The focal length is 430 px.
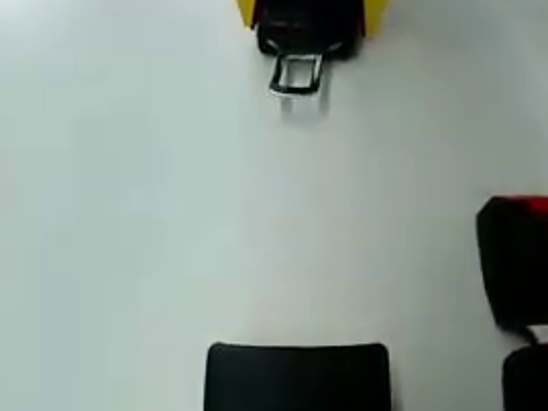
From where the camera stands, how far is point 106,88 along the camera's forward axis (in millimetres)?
215

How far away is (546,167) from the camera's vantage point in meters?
0.167

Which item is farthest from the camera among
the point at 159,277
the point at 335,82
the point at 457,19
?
the point at 457,19

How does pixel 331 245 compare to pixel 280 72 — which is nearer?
pixel 331 245

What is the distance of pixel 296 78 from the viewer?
197 mm

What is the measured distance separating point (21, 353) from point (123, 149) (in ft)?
0.321

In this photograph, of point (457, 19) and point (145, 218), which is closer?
point (145, 218)

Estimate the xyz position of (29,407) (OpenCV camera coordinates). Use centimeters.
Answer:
(-9.1, 7.0, 12.8)

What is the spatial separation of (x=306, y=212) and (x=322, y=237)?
0.012m

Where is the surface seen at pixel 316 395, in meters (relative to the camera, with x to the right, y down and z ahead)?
(0.010, 0.046, 0.098)

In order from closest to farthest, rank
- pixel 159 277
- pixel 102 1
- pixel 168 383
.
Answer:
pixel 168 383 < pixel 159 277 < pixel 102 1

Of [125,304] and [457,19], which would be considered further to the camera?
[457,19]

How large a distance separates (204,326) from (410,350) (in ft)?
0.227

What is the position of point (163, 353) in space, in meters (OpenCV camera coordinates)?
(-0.037, 0.049, 0.136)

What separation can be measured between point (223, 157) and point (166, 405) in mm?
100

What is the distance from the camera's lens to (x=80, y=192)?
0.582ft

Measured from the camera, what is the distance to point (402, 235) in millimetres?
153

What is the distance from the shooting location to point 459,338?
130 millimetres

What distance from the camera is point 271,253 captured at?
0.502 ft

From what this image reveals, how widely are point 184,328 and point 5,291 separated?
0.085 meters

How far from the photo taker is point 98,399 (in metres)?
0.128

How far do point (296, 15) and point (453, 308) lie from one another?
154 millimetres

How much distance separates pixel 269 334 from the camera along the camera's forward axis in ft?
0.448
